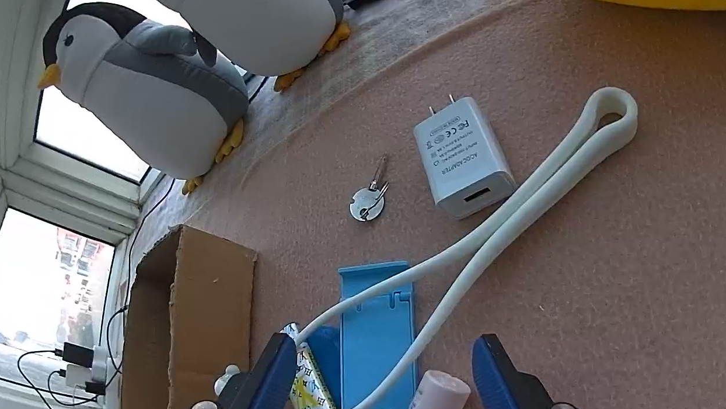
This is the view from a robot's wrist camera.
open gripper how much for the white charger?
1) 1.4 inches
2) 5.5 inches
3) 2.7 inches
1

How far is the patterned lighter from where the picture was taken?
1) 3.8 inches
2) 2.3 inches
3) 6.3 inches
3

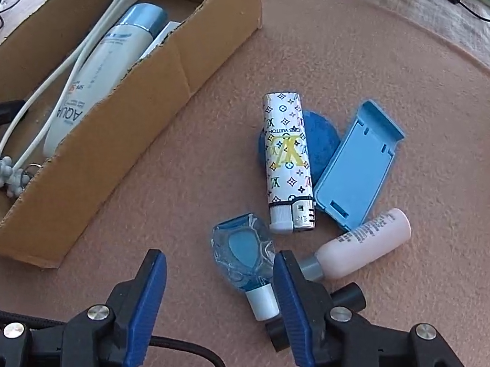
open gripper how much for the patterned lighter?
1) 2.0 inches
2) 0.4 inches
3) 0.9 inches
3

How far is the patterned lighter from where the picture was taken?
1) 8.7 inches
2) 4.0 inches
3) 5.9 inches
3

